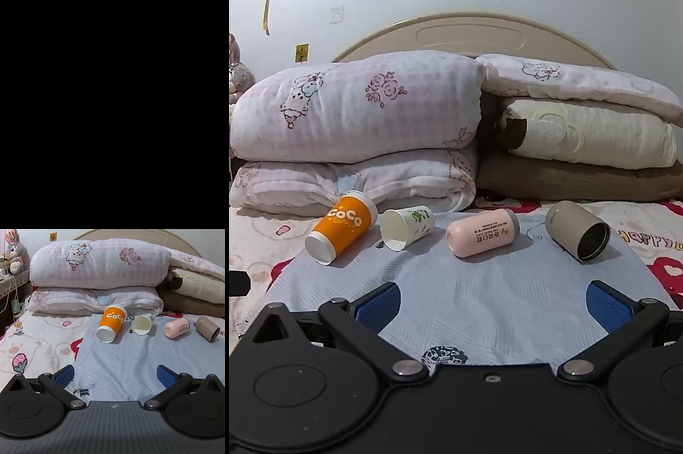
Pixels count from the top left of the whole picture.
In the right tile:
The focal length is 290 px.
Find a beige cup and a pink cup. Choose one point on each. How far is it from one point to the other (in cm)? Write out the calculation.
Beige cup: pixel (578, 235), depth ≈ 44.5 cm
Pink cup: pixel (482, 237), depth ≈ 45.5 cm
Difference across the image ≈ 15.1 cm
Depth difference = 45.5 - 44.5 = 1.0 cm
Distance = √(difference across the image² + depth difference²) = √(15.1² + 1.0²) = 15.1 cm
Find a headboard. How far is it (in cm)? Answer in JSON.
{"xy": [473, 35], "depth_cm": 92.0}
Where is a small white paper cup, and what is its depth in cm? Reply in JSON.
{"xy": [407, 227], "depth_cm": 45.5}
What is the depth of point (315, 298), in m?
0.352
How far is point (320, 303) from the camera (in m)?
0.343
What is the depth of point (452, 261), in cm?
46.2
